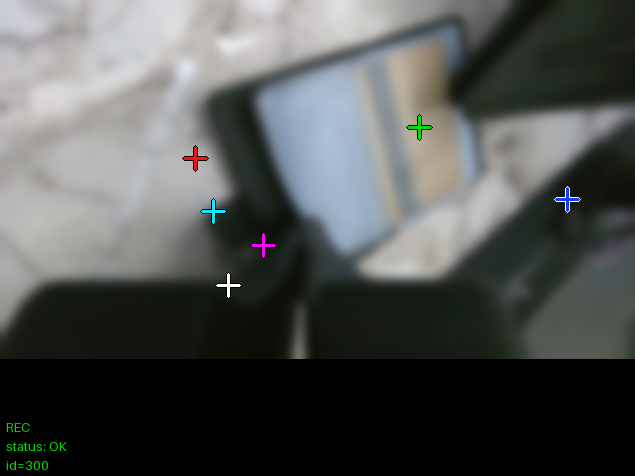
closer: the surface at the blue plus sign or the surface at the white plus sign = the surface at the white plus sign
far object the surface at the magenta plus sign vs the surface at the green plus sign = the surface at the green plus sign
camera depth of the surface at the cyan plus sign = 131 mm
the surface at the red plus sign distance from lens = 125 mm
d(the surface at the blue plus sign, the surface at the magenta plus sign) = 310 mm
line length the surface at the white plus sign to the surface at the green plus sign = 135 mm
